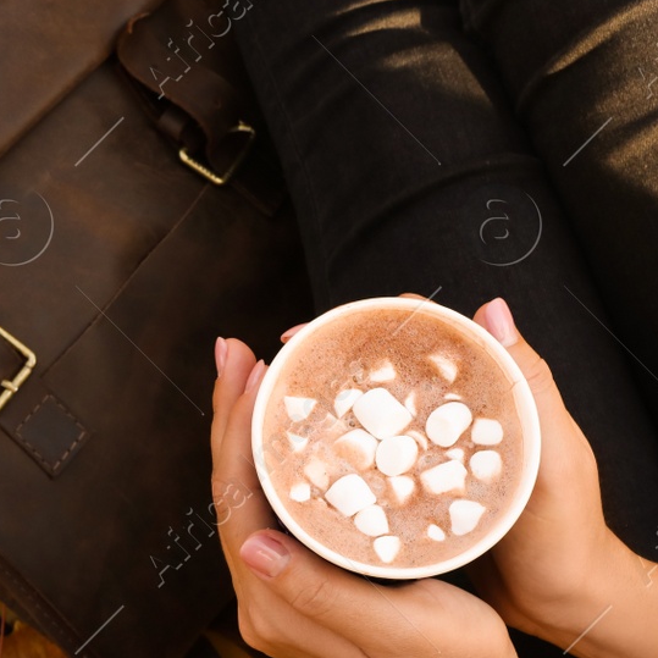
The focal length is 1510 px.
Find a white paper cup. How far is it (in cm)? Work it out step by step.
Pixel: (519, 414)
Edge pixels: (256, 397), (540, 466)
Size in the image = √((540 − 256)² + (466 − 397)²) = 292 px
Real size ≈ 9.1 cm
Distance from the camera = focal length × real size ÷ size in the image = 1510 × 9.1 ÷ 292 = 47.1 cm
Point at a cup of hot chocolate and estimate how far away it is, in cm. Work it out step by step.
Pixel: (396, 437)
Edge pixels: (265, 375), (526, 502)
Size in the image = √((526 − 265)² + (502 − 375)²) = 290 px
Real size ≈ 9.3 cm
Distance from the camera = focal length × real size ÷ size in the image = 1510 × 9.3 ÷ 290 = 48.4 cm
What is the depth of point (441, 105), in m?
0.619
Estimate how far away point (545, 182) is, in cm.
62.7
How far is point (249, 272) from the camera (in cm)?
66.2
